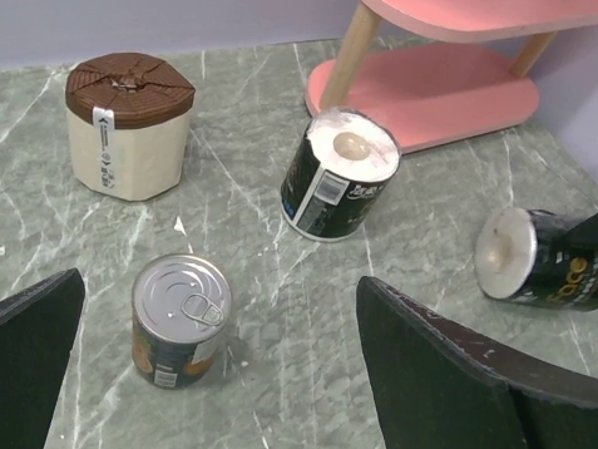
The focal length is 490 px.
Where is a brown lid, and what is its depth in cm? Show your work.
Location: (136, 85)
Edge pixels: (65, 90), (193, 90)
Size in the image = 193 − 65 = 128 px
Physical size ≈ 12.0 cm
Depth = focal length × physical size / size in the image = 490 × 12.0 / 128 = 45.9 cm
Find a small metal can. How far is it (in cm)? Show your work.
Location: (181, 292)
Edge pixels: (134, 320), (226, 322)
Size in the image = √((226 − 134)² + (322 − 320)²) = 92 px
Physical size ≈ 6.6 cm
Depth = focal length × physical size / size in the image = 490 × 6.6 / 92 = 35.2 cm
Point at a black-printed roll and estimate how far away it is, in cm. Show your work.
Location: (345, 162)
Edge pixels: (298, 230), (371, 120)
Size in the image = √((371 − 298)² + (230 − 120)²) = 132 px
Physical size ≈ 13.9 cm
Depth = focal length × physical size / size in the image = 490 × 13.9 / 132 = 51.6 cm
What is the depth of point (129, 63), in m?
0.492
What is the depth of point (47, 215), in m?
0.505
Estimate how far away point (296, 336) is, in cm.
47.6
